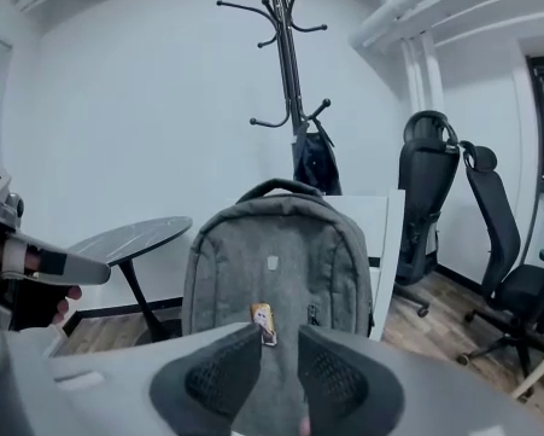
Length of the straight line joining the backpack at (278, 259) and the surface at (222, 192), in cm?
approximately 101.5 centimetres

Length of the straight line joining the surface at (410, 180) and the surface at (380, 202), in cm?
approximately 54.5 centimetres

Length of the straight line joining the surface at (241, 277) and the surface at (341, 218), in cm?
approximately 18.3 centimetres

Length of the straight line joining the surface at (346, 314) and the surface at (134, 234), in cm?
approximately 94.1 centimetres

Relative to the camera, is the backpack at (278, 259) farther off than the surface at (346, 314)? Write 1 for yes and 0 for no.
1

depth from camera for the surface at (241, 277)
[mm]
approximately 290 millimetres

